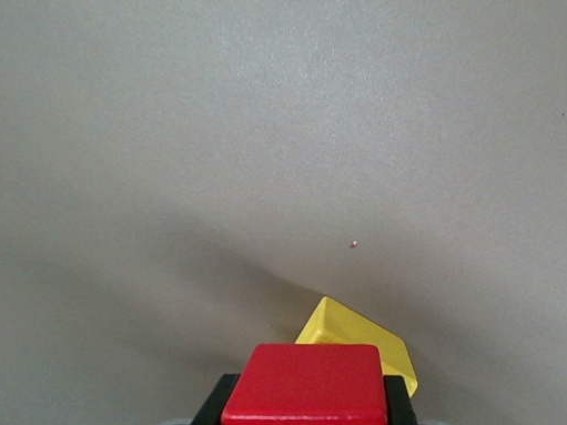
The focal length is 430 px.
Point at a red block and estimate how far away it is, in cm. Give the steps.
Pixel: (301, 420)
Endpoints: (221, 420), (386, 420)
Size in pixels = 386 − 221 = 165 px
Actual size ≈ 4.8 cm
Distance = focal length × actual size / size in pixels = 430 × 4.8 / 165 = 12.5 cm
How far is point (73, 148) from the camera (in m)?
0.212
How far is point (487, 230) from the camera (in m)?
0.217
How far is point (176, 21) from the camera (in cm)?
20.3
